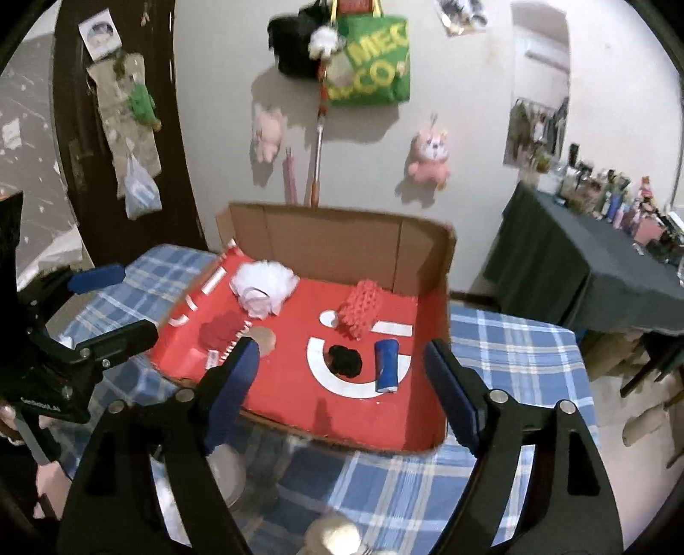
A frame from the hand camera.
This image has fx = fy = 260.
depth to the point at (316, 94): 981 mm
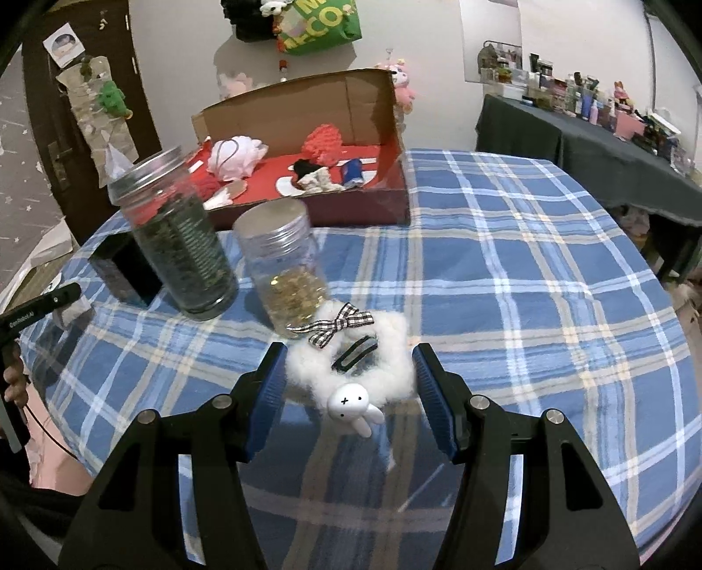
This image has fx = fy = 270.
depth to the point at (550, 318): 146 mm
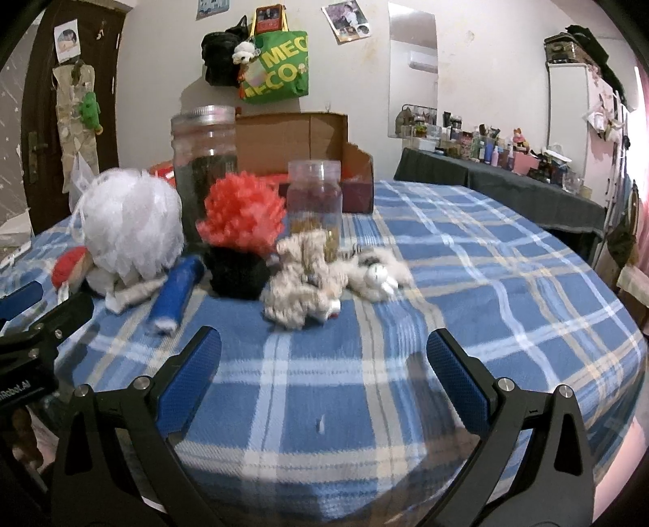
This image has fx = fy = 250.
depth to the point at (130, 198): 124 mm
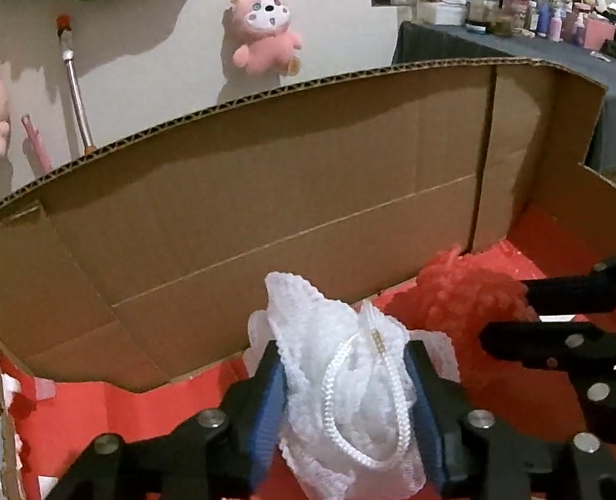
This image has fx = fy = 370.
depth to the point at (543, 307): 139 mm
